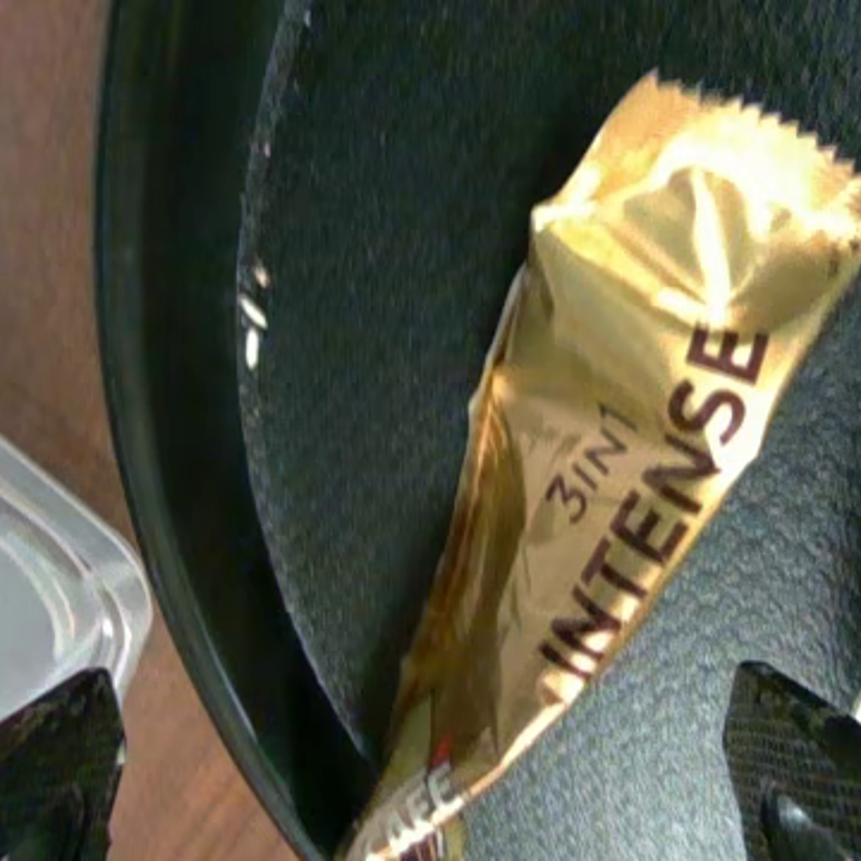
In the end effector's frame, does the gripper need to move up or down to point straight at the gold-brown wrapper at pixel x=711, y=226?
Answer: You'd move up.
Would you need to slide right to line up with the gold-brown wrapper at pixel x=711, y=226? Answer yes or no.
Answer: yes
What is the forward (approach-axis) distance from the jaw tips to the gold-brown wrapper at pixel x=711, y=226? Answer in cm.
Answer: 2.3 cm in the pointing direction.
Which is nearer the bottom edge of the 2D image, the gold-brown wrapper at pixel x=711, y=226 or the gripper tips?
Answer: The gripper tips are closer to the bottom edge than the gold-brown wrapper at pixel x=711, y=226.
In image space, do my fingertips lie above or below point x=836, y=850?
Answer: The fingertips appear above point x=836, y=850 in the frame.
